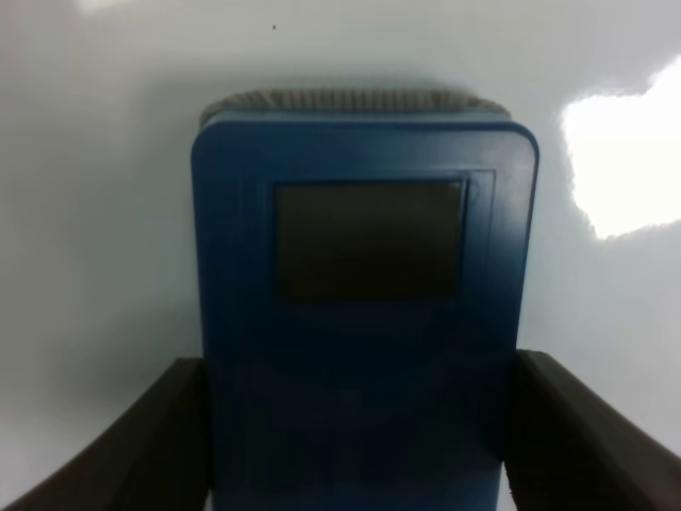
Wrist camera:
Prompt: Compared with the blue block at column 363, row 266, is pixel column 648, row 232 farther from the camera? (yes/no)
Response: Yes.

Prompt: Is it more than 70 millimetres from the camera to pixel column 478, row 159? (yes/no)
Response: Yes.

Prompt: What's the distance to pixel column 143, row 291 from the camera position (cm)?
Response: 12.7

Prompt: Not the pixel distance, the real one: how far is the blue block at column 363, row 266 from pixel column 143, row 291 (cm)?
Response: 4.9

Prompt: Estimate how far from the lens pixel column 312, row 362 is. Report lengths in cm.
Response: 10.7

